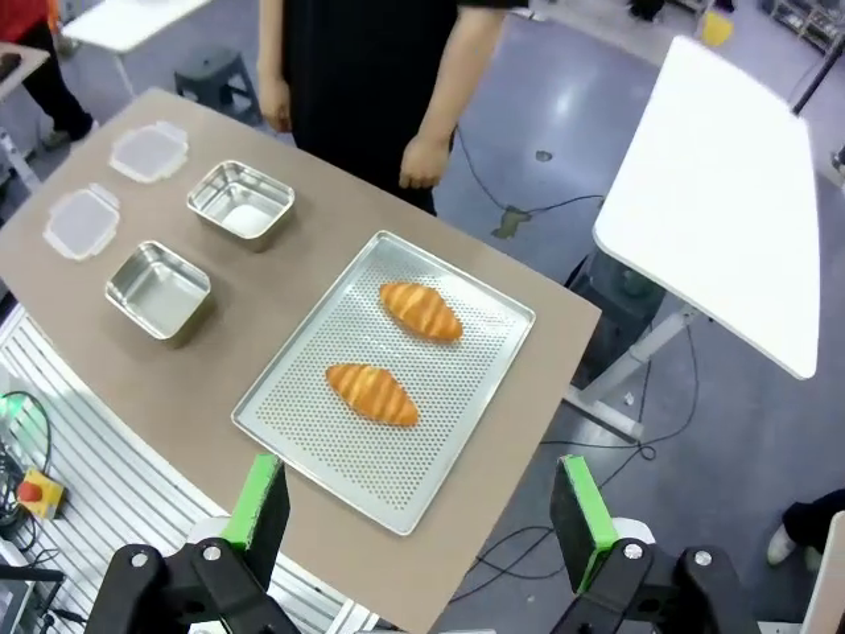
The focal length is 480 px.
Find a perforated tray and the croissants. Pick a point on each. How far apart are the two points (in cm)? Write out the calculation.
Perforated tray: pixel (329, 410), depth ≈ 68.1 cm
Croissants: pixel (374, 392), depth ≈ 65.1 cm
Offset across the image ≈ 7.6 cm
Depth offset = 68.1 − 65.1 = 3.0 cm
Total distance = √(offset across the image² + depth offset²) = √(7.6² + 3.0²) = 8.2 cm
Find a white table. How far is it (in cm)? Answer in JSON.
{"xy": [713, 198], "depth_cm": 96.0}
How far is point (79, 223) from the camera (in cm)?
79.2
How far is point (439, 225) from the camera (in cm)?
84.0
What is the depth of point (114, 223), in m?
0.794
